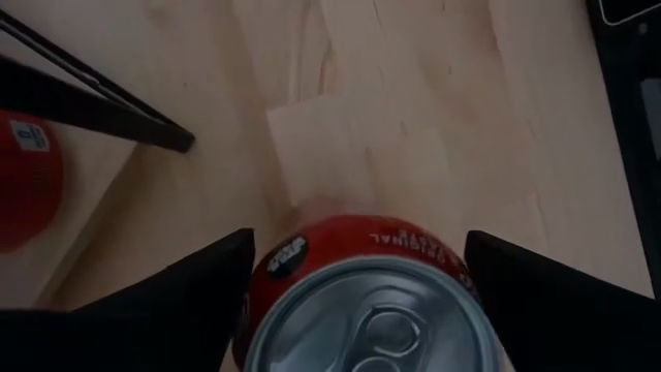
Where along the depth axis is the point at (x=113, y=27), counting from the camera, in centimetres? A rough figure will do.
18
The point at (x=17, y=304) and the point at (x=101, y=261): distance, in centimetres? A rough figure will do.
4
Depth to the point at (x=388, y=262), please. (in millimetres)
69
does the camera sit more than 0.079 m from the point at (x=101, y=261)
Yes
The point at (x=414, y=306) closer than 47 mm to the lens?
No
